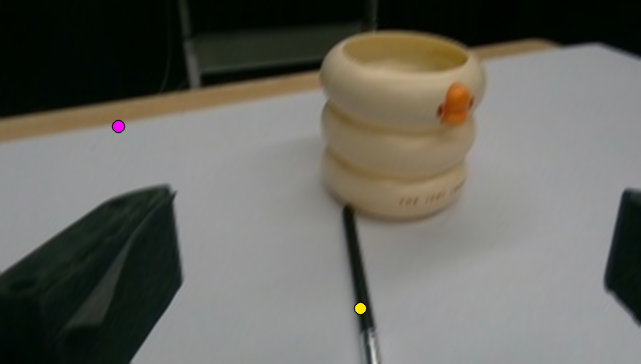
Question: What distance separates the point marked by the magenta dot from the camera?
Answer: 40 centimeters

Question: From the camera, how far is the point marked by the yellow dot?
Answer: 23 centimeters

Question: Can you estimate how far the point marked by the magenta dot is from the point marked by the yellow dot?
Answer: 28 centimeters

